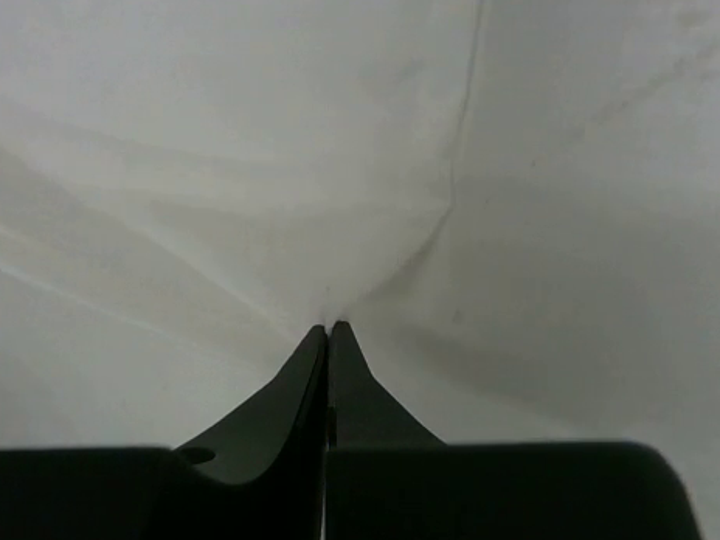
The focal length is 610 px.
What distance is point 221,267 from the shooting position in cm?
21.6

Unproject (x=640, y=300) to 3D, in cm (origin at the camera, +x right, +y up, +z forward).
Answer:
(6.9, -0.7, 15.1)

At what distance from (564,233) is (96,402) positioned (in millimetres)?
211

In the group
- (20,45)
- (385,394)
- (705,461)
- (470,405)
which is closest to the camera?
(385,394)

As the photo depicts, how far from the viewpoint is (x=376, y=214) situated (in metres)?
0.18

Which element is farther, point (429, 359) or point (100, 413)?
point (100, 413)

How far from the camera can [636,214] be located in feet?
0.48

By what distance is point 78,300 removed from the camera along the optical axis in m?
0.26

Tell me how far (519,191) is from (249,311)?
102 mm

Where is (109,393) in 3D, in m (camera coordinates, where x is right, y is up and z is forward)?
(-0.107, -0.053, 0.260)

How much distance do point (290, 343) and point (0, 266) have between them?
0.17 m

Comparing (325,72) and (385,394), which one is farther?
(325,72)

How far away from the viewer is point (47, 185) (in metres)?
0.26

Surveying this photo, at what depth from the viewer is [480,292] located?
171 millimetres

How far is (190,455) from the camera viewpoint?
0.07 m

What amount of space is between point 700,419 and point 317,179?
123mm

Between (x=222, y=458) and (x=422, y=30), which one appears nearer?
(x=222, y=458)

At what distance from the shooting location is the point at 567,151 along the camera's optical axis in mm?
153

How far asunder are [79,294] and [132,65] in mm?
100

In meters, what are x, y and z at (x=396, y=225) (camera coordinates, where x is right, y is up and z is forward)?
(0.011, 0.013, 0.180)

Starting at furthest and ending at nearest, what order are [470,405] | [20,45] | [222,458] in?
[20,45], [470,405], [222,458]

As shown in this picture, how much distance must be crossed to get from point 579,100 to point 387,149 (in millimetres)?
54

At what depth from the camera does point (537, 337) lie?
0.17m
